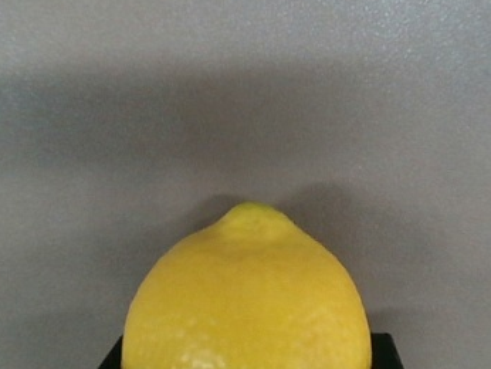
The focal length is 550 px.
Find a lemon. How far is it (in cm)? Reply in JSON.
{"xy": [246, 359], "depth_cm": 11.6}
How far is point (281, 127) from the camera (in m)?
0.16
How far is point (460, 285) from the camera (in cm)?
17.1
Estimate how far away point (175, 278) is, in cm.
13.0
